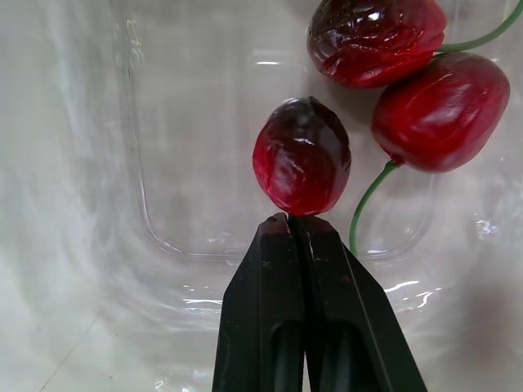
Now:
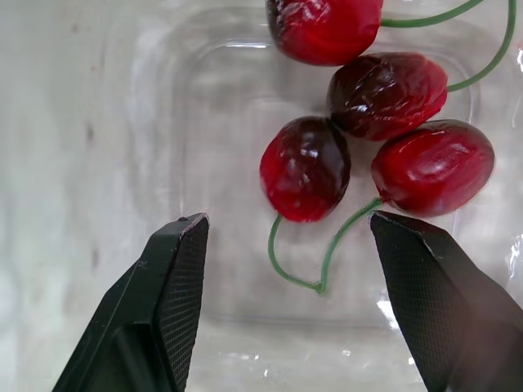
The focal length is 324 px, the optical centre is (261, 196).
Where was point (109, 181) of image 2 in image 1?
[33, 108]
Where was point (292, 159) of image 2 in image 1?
moved
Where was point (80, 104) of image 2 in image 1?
out of view
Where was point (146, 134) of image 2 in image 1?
[64, 51]
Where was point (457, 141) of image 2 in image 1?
moved
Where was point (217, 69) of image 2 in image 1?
out of view
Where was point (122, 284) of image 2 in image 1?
on the gripper
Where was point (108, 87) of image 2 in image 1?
out of view
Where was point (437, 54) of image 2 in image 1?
out of view
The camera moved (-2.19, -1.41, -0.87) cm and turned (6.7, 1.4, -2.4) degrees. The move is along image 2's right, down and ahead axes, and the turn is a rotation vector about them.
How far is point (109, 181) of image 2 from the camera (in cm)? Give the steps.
Match in image 1: (33, 108)
Lens distortion: small
Without the rotation = (33, 108) rotated by (-6.7, -1.4, 2.4) degrees = (30, 137)
Shift in x = 30 - 109 = -79 px
Pixels from centre = 30 - 261 = -231 px
Depth = (focal length · move right - pixels from centre · move ahead) / shift = (324 · (-2.19) - (-231) · (-0.87)) / (-79) = (-709.56 - 200.97) / (-79) = -910.53 / (-79) = 11.5 cm
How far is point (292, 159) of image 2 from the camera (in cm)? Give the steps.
Match in image 1: it moved, so can't triangulate
Depth ≈ 9.2 cm
